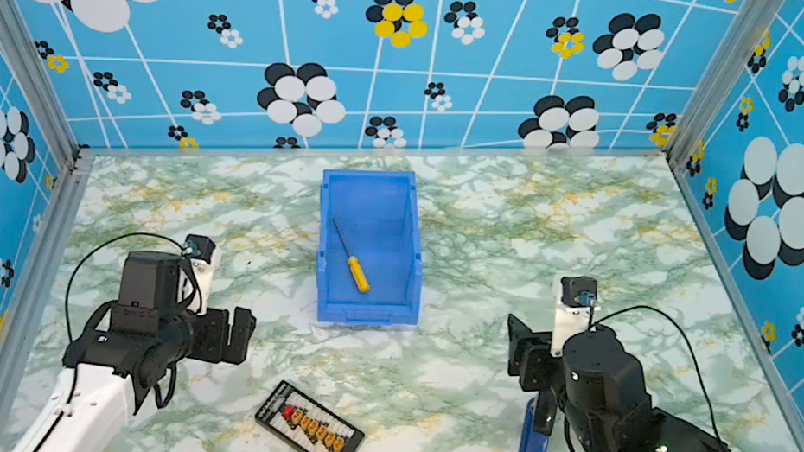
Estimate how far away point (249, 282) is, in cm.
104.4
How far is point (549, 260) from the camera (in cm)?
106.9
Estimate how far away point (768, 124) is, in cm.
100.2
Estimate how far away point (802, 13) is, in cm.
93.6
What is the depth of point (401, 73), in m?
1.13
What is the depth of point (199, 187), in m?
1.18
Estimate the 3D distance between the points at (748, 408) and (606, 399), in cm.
46.0
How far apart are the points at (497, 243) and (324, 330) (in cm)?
33.9
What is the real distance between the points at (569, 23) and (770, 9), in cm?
29.3
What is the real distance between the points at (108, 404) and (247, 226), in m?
0.59
